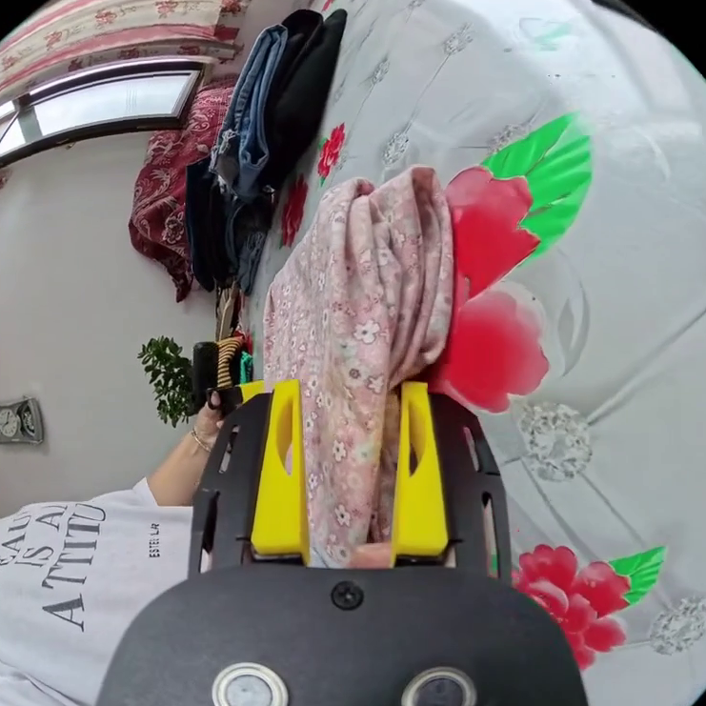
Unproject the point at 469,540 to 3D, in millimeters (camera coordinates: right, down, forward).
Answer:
(31, 47, 55)

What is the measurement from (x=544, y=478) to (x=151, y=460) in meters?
2.01

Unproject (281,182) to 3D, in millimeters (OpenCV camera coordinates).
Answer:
(-156, -395, 541)

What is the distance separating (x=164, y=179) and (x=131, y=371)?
114.3cm

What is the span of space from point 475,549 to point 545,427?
7.1cm

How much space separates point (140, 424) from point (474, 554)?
1950 mm

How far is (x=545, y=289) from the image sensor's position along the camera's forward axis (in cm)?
10.0

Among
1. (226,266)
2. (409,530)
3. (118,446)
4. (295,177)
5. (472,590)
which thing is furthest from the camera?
(118,446)

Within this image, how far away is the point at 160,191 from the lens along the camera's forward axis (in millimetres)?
1039

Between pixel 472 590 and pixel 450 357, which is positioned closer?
pixel 472 590

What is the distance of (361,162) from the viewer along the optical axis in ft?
0.80

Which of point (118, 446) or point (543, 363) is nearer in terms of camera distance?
point (543, 363)

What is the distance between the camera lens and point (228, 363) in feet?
2.58

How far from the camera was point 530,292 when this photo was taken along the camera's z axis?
0.11 meters

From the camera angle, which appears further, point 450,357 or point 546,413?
point 450,357

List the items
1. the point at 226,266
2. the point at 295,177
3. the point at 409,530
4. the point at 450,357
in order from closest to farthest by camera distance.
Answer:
the point at 409,530 < the point at 450,357 < the point at 295,177 < the point at 226,266

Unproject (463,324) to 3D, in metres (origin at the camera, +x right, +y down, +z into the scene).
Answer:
(0.060, -0.017, 0.140)

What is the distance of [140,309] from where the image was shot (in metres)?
1.36

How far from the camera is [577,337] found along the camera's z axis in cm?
8.7

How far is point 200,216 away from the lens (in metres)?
0.61

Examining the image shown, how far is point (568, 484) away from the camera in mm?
83

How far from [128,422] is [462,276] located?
6.451 ft

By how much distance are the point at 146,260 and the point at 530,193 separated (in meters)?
1.97
